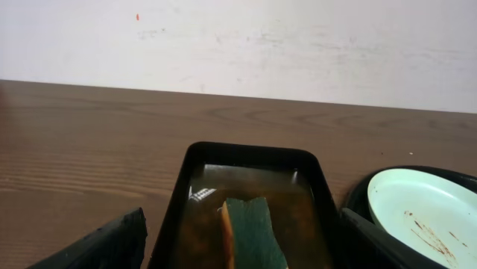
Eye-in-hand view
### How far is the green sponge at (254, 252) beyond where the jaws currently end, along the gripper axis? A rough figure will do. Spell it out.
eighty-five millimetres

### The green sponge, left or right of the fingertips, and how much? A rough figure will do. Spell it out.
right by fourteen millimetres

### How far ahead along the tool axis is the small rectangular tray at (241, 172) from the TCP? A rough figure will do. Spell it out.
two hundred thirty-four millimetres

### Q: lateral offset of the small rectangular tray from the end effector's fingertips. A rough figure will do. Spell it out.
right by one millimetre

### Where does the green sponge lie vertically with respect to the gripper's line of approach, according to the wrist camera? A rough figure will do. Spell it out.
down by one hundred twenty-eight millimetres

